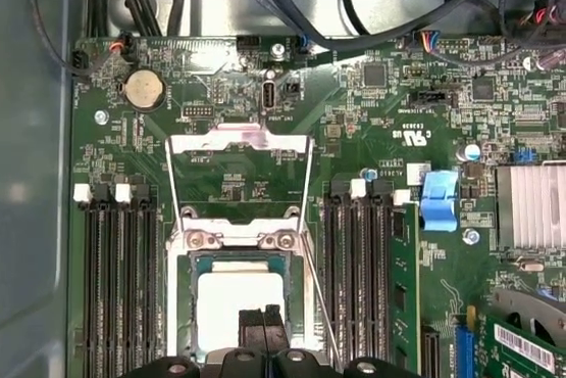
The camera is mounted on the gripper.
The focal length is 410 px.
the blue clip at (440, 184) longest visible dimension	3 centimeters
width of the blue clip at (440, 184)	2 centimeters
